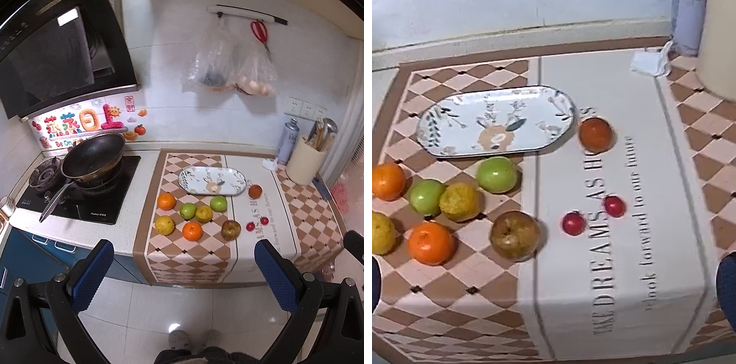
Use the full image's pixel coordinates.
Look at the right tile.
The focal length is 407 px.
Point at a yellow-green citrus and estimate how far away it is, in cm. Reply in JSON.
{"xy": [460, 201], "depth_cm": 56.5}
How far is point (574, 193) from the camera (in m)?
0.61
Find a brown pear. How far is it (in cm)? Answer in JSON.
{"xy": [513, 234], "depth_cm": 50.8}
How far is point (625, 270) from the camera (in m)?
0.51
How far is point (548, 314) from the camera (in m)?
0.51
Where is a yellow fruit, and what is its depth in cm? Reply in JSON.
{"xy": [374, 232], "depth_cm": 53.6}
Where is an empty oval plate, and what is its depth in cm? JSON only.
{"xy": [499, 119], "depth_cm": 72.8}
